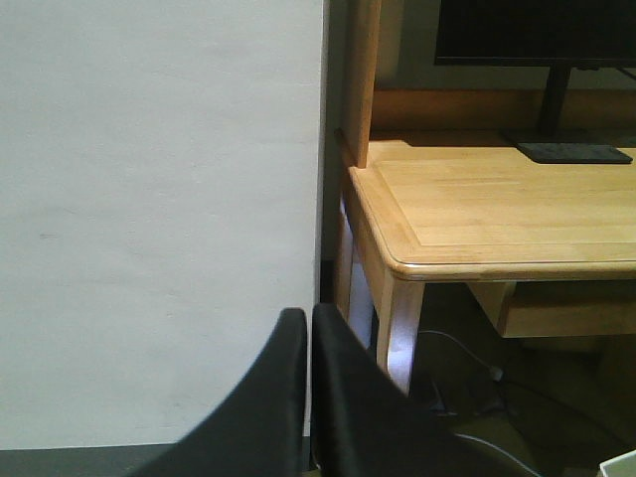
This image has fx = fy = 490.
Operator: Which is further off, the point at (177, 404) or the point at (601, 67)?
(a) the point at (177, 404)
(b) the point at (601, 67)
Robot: a
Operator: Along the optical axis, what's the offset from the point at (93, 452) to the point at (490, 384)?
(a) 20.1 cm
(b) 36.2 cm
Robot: b
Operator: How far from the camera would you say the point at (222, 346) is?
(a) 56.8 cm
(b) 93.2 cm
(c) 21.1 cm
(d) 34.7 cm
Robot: b
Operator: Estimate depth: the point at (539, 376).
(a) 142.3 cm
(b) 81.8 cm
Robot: a
